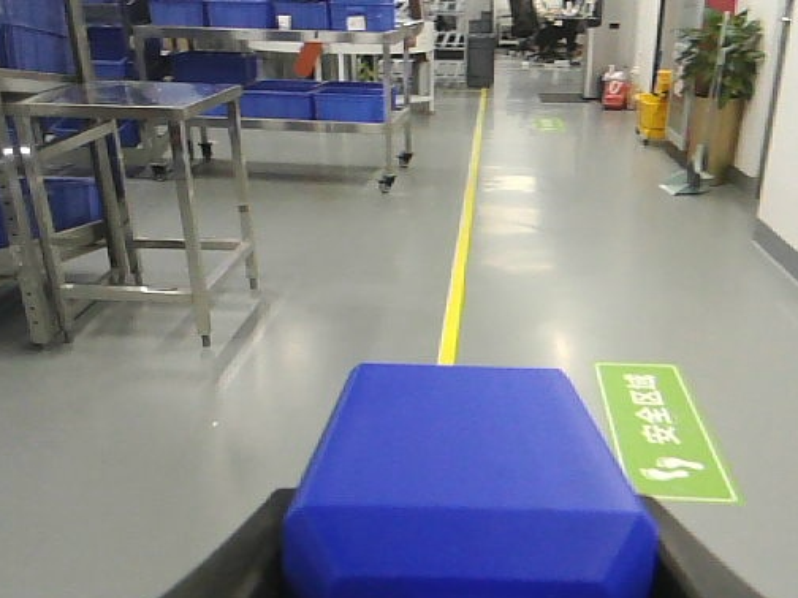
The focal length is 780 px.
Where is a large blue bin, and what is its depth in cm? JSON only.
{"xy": [466, 521], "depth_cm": 9.4}
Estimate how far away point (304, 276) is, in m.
3.280
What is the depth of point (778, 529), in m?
1.810
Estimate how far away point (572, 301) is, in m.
3.082
